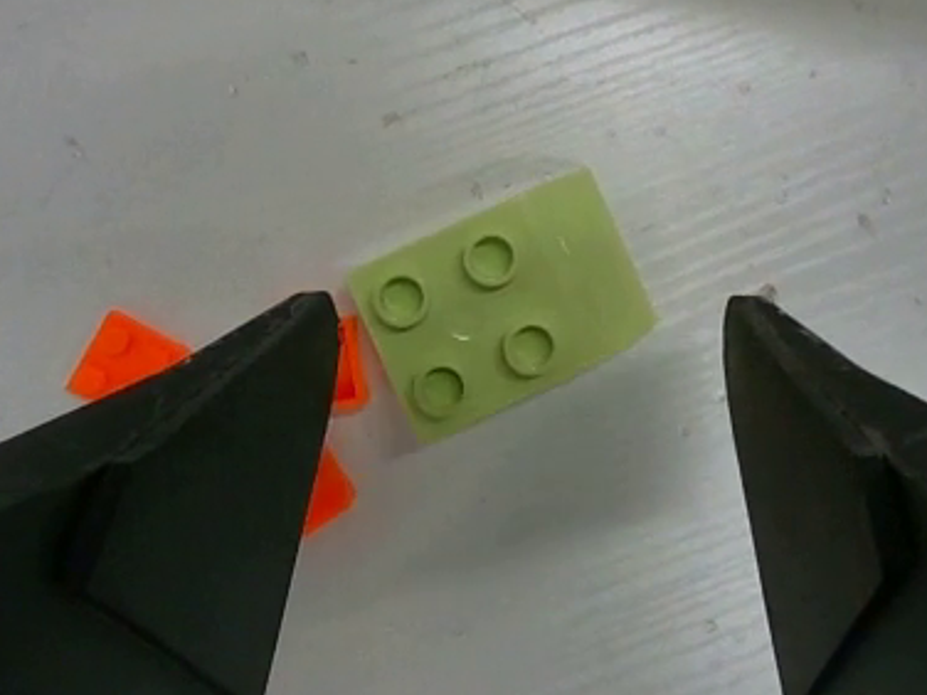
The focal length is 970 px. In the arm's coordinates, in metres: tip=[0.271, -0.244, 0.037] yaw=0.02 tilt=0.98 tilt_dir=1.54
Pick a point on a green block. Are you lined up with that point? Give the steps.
Green block: at (516, 296)
Where the gripper would land if lowered straight down: (539, 314)
Offset right in the picture ≈ -0.004 m
Offset up in the picture ≈ 0.003 m
Picture right, in the arm's axes = (cos(yaw), sin(yaw)) = (cos(0.02), sin(0.02)) = (1.000, 0.020)
Picture up, in the arm's axes = (-sin(yaw), cos(yaw)) = (-0.020, 1.000)
Move = offset right * picture right + offset up * picture up = -0.004 * (1.000, 0.020) + 0.003 * (-0.020, 1.000) = (-0.004, 0.003) m
Goal = tip + move = (0.271, -0.244) + (-0.004, 0.003) = (0.267, -0.241) m
Length of the move = sqrt((-0.004)^2 + 0.003^2) = 0.005 m
Lined up (within 0.02 m)? 0.005 < 0.02, so yes
